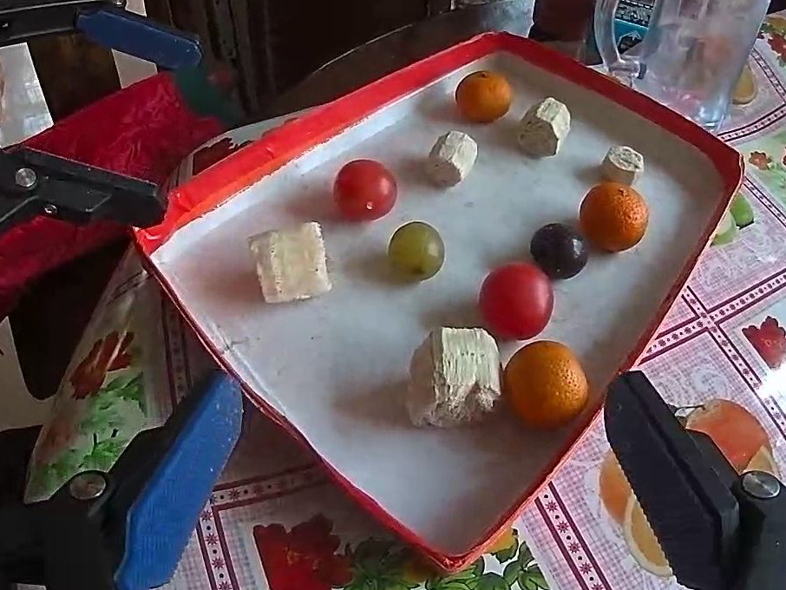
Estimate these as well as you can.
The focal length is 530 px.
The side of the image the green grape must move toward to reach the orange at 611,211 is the right.
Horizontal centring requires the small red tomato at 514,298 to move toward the left.
